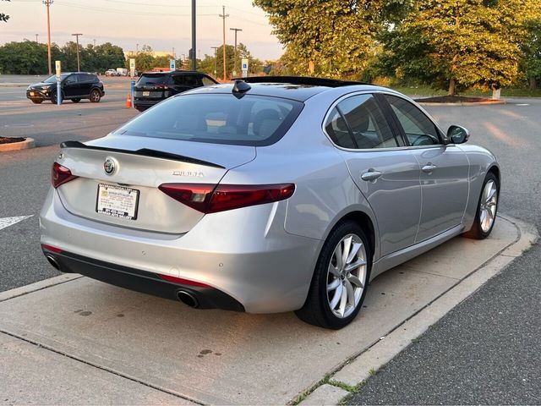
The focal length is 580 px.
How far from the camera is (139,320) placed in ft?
12.7

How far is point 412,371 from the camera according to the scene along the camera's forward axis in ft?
10.8

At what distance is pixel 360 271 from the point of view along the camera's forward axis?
398 centimetres

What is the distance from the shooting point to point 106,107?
27.1 meters

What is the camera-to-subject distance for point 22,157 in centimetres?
1114

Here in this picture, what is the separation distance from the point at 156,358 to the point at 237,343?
509mm

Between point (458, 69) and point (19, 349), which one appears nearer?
point (19, 349)

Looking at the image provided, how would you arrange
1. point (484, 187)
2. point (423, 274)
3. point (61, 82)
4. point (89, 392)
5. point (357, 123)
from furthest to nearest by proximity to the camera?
point (61, 82) > point (484, 187) > point (423, 274) > point (357, 123) > point (89, 392)

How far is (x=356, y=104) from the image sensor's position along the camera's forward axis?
4.32 meters

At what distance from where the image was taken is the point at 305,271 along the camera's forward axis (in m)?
3.40

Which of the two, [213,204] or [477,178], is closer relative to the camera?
[213,204]

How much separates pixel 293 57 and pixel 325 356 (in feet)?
90.2

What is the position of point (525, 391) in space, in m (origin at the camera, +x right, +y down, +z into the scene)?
(1.37, 1.01, 3.11)

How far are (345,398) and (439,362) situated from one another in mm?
758

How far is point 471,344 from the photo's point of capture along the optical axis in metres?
3.63

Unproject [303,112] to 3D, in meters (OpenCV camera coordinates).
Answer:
(0.22, -0.60, 3.83)

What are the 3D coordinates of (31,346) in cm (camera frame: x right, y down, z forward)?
(-143, 86, 345)

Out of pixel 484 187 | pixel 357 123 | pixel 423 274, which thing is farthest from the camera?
pixel 484 187

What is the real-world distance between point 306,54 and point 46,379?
1063 inches

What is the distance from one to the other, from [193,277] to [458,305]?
84.3 inches

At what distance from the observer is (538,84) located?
53.3m

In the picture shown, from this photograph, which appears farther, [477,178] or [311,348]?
[477,178]

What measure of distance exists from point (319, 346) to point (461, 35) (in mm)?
32139
